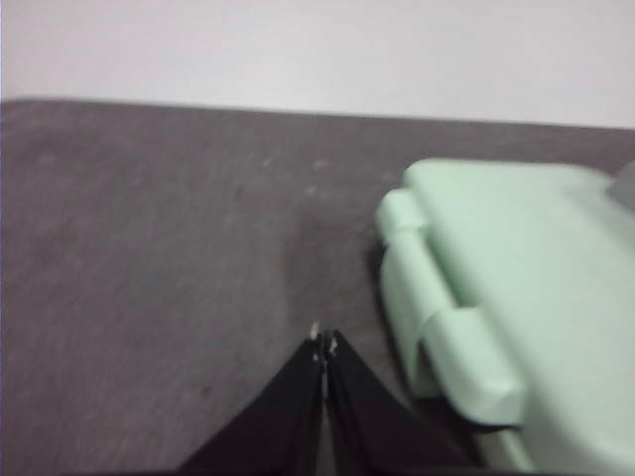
distance camera the surface at (598, 271)
(Unit: inches)

The surface at (598, 271) has a depth from the camera of 9.3 inches.

Kindly provide the distance between the surface at (445, 435) and the surface at (467, 93). (Unit: inches)

A string stretched from the surface at (445, 435) to the surface at (467, 93) would measure 23.4 inches.

depth from camera for the surface at (467, 93)
(Unit: inches)

In this image, the depth of the surface at (467, 93) is roughly 27.9 inches.

The surface at (205, 186) — depth in inches?

Looking through the camera, the surface at (205, 186) is about 18.2 inches away.

The surface at (445, 435) or the surface at (62, 151), which one's closer?

The surface at (62, 151) and the surface at (445, 435) differ in depth, and the closer of them is the surface at (445, 435).

